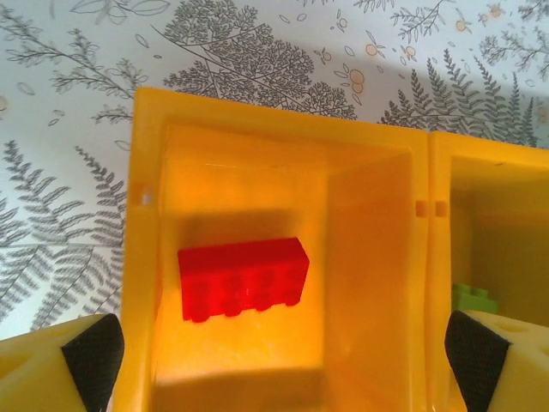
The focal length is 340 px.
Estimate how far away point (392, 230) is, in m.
0.150
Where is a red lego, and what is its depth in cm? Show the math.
Position in the image: (243, 276)
Endpoints: (181, 286), (306, 272)
Apparent size = √((306 − 181)² + (286 − 272)²) = 126 px
Actual size ≈ 6.1 cm
Distance from the camera = focal length × actual size / apparent size = 340 × 6.1 / 126 = 16.5 cm
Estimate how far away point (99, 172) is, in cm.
17.4
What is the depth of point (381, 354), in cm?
15.3
